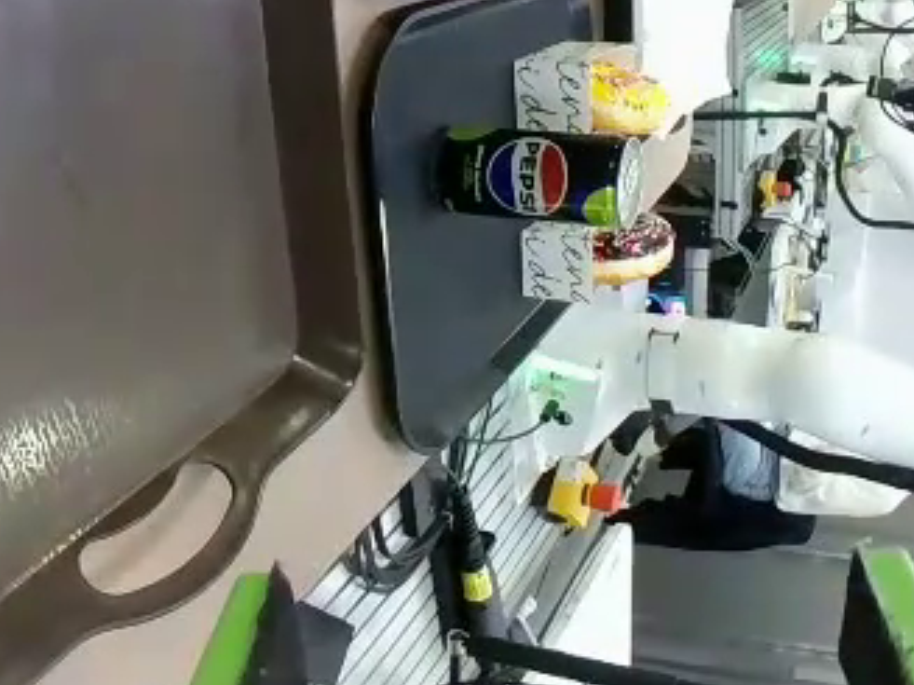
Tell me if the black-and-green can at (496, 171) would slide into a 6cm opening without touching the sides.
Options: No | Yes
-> Yes
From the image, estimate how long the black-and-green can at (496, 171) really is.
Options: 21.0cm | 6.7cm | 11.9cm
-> 11.9cm
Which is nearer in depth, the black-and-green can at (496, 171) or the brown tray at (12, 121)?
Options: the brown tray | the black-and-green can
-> the brown tray
